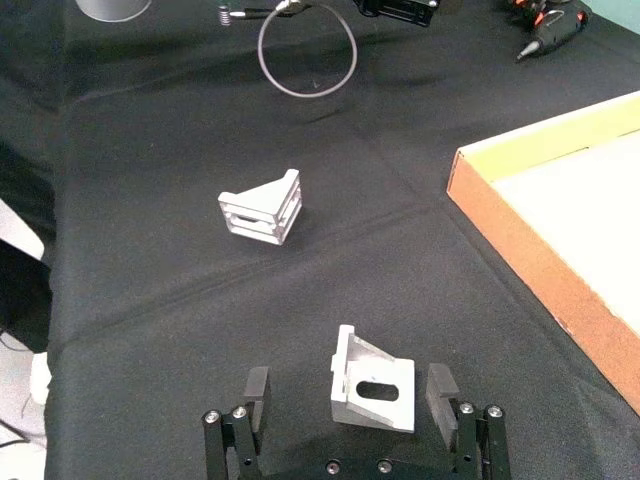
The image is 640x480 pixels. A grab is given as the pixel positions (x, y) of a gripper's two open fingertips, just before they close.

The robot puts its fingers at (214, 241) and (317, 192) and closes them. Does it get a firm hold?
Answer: Yes

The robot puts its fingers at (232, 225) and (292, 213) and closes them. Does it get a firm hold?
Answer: No

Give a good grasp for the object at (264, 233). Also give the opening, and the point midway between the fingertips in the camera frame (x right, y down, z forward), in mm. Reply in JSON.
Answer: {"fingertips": [[211, 223], [318, 201]], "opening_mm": 75, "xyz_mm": [-37, -20, 274]}

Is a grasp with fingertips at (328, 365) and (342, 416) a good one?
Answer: No

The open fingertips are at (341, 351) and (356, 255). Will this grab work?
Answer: No

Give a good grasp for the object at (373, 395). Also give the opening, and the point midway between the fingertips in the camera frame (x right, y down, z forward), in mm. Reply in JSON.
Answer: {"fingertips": [[344, 459], [377, 324]], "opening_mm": 69, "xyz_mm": [22, 72, 196]}

